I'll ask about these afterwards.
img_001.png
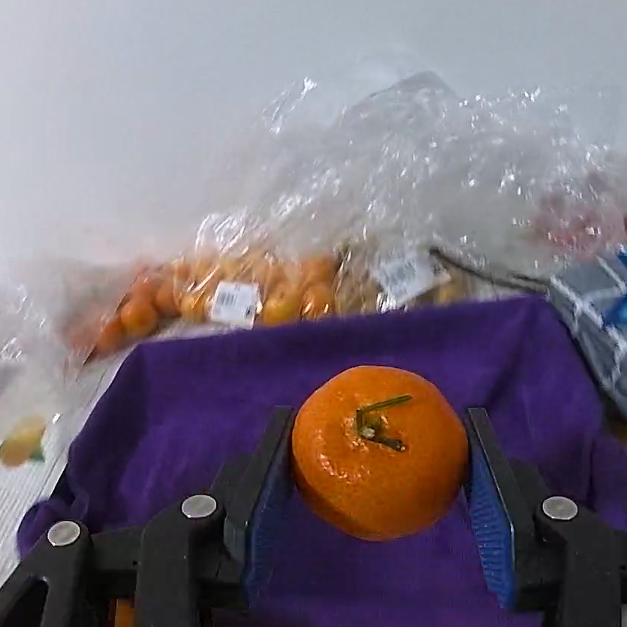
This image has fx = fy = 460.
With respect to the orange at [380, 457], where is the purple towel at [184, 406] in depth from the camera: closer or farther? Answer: farther
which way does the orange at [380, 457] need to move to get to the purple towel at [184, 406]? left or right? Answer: left
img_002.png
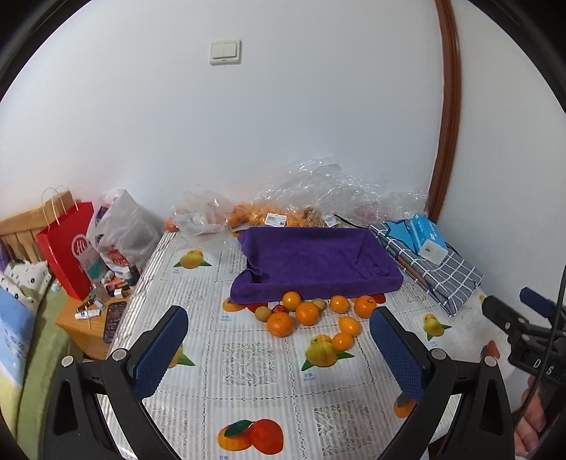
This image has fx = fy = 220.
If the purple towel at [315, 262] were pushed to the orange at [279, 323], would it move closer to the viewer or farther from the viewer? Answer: closer
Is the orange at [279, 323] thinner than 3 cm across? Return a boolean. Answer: False
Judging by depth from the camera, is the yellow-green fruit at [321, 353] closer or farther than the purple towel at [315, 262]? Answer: closer
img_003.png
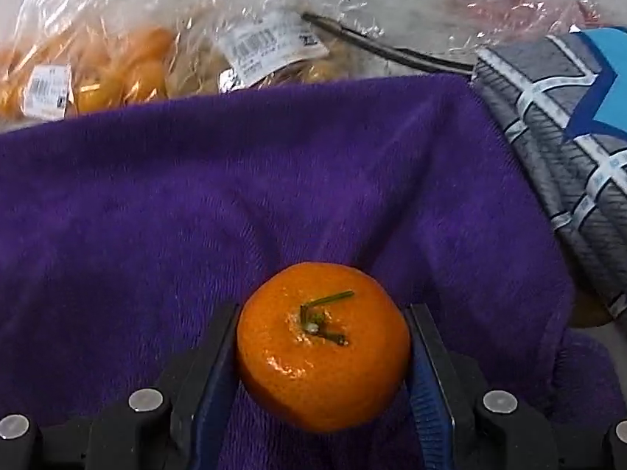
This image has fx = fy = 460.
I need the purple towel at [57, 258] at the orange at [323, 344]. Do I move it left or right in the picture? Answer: right
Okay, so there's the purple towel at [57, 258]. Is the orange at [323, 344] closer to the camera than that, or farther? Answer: closer
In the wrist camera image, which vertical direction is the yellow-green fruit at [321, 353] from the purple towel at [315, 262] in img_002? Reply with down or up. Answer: down
